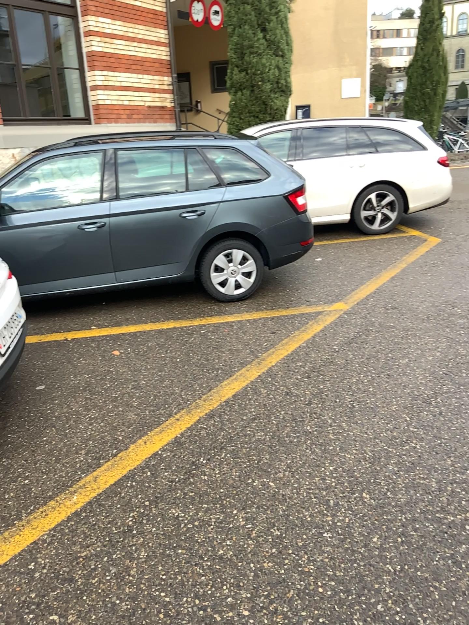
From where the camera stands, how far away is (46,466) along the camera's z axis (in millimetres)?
2555

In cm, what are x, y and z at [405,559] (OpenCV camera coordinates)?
(64, 94, 193)

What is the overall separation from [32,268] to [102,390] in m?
1.55

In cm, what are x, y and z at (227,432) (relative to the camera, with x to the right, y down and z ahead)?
(-3, 68, 278)

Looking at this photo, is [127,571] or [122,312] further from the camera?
[122,312]

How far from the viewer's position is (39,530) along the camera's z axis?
2.14 meters

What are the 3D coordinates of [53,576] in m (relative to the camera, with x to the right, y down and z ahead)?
(-0.66, 1.00, 1.92)

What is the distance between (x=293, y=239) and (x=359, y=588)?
3.40 meters

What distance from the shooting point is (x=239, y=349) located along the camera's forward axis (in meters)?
3.76

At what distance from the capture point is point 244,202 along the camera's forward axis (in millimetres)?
4500

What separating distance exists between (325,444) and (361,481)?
0.32 meters

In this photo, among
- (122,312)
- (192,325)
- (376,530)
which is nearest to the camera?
(376,530)

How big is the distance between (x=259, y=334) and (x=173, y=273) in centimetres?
103

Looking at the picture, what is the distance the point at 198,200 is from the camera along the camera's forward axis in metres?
4.46

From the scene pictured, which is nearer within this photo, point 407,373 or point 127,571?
point 127,571

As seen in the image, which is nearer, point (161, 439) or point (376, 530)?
point (376, 530)

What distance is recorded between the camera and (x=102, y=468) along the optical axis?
8.24 feet

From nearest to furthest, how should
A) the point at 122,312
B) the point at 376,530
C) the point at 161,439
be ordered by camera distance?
the point at 376,530, the point at 161,439, the point at 122,312

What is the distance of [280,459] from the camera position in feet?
8.32

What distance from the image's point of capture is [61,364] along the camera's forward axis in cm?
364

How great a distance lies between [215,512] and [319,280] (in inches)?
118

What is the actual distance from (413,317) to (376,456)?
1.87 metres

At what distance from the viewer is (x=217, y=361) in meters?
3.59
